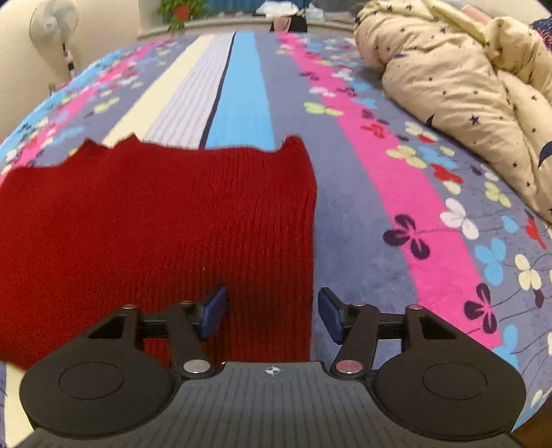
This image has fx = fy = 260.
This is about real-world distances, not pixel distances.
### Tell me the distance between the spot at pixel (435, 179) and the spot at pixel (159, 28).
2110 millimetres

### What's the range from the camera to the spot at pixel (453, 218)?
289 millimetres

### Give me the direct distance from the spot at pixel (453, 218) to the spot at pixel (111, 179).
414 millimetres

### Which of the spot at pixel (270, 214) and the spot at pixel (159, 28) is at the greater distance from the camera?
the spot at pixel (159, 28)

### From this vantage point, how far off is the spot at pixel (354, 326)?
77 millimetres

### depth of the spot at pixel (317, 31)
1494 millimetres

